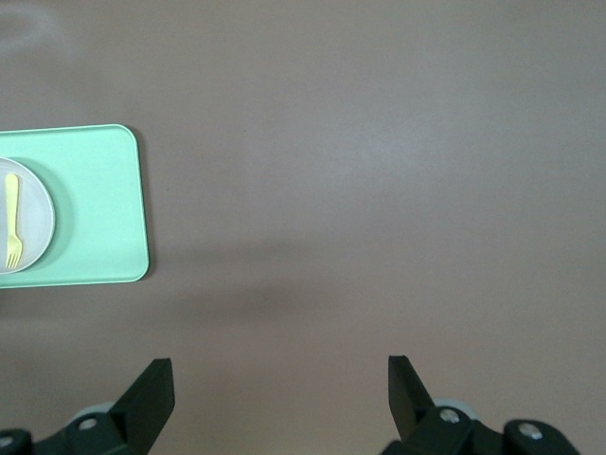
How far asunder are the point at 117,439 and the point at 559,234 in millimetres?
690

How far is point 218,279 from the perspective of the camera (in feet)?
2.063

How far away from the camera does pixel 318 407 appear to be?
2.123 feet

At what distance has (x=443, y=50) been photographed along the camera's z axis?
575mm

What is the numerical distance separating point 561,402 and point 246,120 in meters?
0.722

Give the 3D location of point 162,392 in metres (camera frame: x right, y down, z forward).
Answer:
(-0.054, 0.062, 0.137)

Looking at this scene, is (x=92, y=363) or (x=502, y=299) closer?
(x=502, y=299)

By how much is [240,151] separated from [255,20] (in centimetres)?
20.8

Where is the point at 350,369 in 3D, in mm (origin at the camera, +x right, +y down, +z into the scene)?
(79, 244, 637)

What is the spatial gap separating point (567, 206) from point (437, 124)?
0.827ft

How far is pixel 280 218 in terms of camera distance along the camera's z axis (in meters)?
0.614

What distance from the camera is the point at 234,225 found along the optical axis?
2.027 ft

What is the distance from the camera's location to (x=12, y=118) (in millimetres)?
612

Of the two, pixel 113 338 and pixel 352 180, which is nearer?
pixel 352 180

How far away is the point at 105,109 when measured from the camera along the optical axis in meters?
0.605

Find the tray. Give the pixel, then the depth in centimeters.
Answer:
(96,209), 62.1 centimeters

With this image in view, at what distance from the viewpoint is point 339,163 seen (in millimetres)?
601
